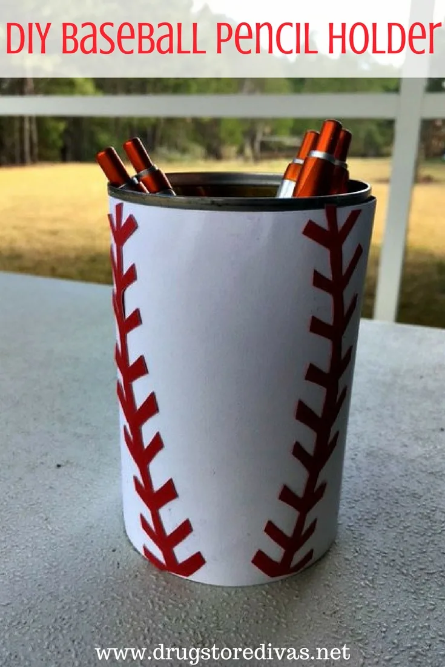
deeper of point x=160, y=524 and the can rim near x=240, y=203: Point x=160, y=524
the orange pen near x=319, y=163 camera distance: 0.272m
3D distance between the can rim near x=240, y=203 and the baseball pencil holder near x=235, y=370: 0.049m
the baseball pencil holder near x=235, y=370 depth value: 0.274m
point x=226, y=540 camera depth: 0.295m
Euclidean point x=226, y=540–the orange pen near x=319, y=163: 0.118m
